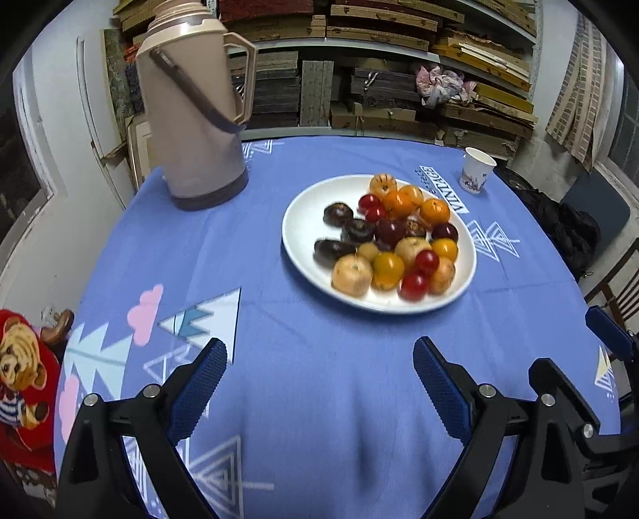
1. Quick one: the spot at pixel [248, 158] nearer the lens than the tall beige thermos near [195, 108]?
no
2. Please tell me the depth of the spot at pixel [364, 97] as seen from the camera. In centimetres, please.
~105 centimetres
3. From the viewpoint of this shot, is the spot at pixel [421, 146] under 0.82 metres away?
yes
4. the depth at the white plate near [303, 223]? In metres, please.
~0.33 metres
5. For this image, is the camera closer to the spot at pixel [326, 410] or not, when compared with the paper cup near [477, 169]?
yes
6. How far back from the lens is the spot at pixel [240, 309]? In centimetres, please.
~27 centimetres
